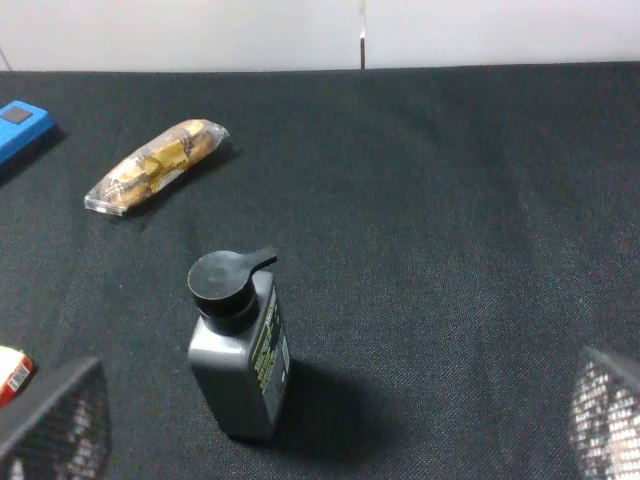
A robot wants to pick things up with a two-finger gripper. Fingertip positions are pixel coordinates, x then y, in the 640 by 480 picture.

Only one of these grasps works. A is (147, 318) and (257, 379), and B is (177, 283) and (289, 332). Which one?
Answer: B

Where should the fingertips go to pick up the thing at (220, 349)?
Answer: [[177, 304], [283, 317]]

